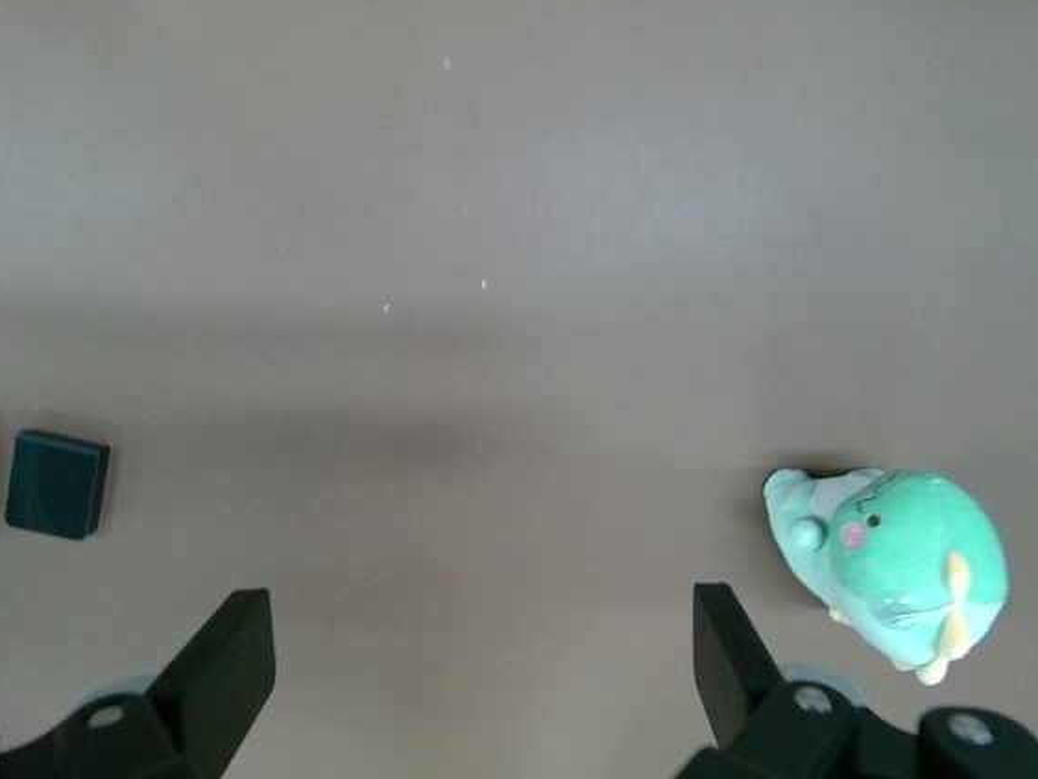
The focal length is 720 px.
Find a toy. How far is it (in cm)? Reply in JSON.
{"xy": [893, 549], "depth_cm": 44.4}
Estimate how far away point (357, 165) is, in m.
0.581
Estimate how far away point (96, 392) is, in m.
0.607
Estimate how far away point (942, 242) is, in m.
0.582
